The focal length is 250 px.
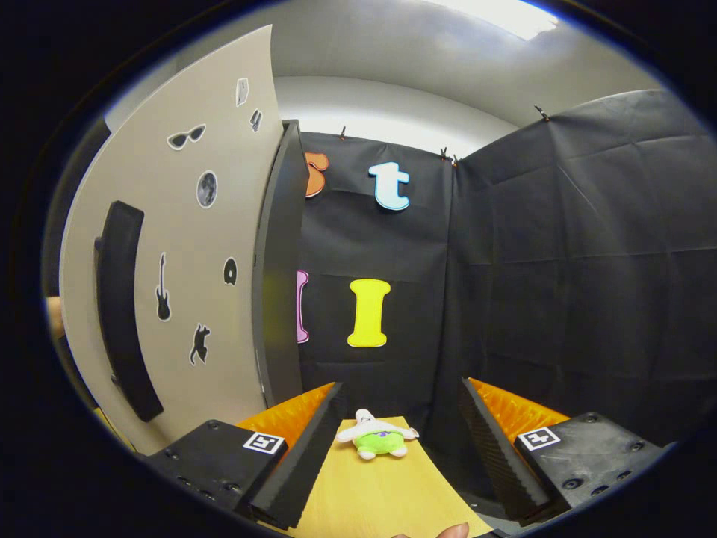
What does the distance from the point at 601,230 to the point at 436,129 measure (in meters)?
1.16

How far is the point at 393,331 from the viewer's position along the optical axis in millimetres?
1005

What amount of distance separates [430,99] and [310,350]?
182.6 cm

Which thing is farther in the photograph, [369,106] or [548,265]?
[369,106]

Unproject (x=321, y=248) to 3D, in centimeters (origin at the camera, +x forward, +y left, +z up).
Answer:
(95.1, 15.0, 9.3)

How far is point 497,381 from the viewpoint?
67.7 centimetres

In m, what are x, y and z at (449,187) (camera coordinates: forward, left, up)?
(1.084, -0.443, 0.476)

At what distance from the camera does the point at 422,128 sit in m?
1.14

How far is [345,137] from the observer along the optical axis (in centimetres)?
99.3

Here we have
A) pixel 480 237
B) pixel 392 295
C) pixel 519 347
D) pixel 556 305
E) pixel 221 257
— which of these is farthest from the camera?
pixel 392 295

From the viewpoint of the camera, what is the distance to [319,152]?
0.95 m

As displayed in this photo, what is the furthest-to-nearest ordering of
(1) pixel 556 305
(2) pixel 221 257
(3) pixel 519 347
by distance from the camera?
(3) pixel 519 347, (1) pixel 556 305, (2) pixel 221 257

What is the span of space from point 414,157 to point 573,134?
0.77 metres

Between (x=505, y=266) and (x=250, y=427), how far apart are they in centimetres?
87.5

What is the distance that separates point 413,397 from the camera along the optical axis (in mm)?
1007

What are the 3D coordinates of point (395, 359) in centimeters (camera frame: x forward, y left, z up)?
(100.1, -15.5, -46.5)

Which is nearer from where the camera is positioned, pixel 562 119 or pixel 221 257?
pixel 221 257

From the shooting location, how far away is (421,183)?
1.05 meters

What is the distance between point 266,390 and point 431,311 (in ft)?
2.74

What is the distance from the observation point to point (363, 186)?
98.7 centimetres

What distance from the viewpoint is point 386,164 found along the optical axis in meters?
1.01

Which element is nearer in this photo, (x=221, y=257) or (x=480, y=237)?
(x=221, y=257)

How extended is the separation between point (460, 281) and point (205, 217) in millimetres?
970
